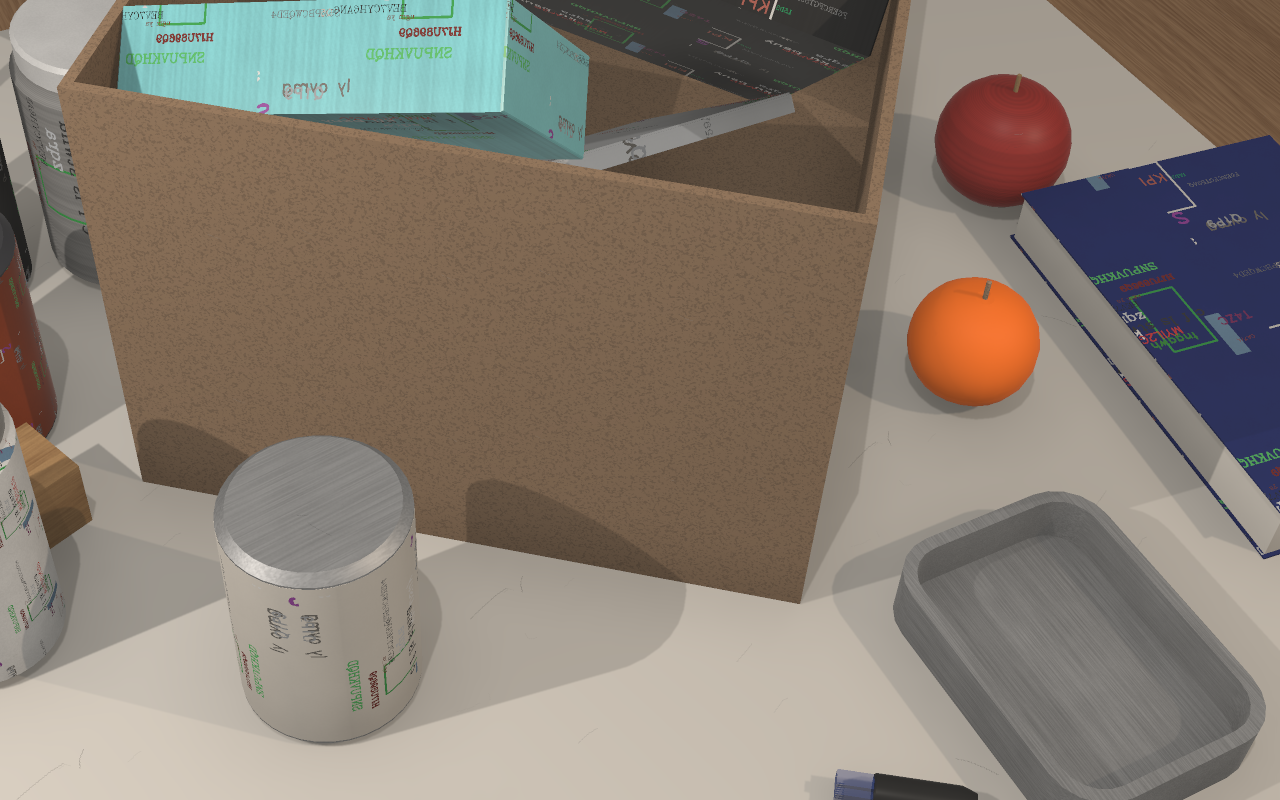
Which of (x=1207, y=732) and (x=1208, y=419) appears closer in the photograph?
(x=1207, y=732)

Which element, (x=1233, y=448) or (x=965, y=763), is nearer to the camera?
(x=965, y=763)

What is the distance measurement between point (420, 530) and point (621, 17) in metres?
0.25

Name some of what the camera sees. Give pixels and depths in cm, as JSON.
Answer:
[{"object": "box", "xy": [372, 68], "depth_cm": 65.9}, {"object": "can", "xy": [322, 586], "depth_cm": 65.2}]

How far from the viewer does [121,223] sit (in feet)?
2.30

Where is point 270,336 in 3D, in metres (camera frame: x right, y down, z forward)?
(-0.149, -0.026, 0.732)

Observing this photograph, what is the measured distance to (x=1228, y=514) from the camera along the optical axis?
2.762 ft

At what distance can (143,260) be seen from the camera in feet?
2.34

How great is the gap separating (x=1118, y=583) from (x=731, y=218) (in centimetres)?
28.0

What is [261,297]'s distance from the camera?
717 millimetres

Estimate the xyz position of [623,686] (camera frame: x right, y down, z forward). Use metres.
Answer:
(-0.007, 0.120, 0.758)

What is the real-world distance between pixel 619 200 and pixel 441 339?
109 mm

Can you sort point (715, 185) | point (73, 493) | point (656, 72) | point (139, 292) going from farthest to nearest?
point (656, 72) > point (715, 185) > point (73, 493) > point (139, 292)

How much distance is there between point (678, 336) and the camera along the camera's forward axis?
0.69m

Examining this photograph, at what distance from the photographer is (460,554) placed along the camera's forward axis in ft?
2.62

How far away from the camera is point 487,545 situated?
2.638ft

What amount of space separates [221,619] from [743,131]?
41.6cm

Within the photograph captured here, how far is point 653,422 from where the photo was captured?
0.73m
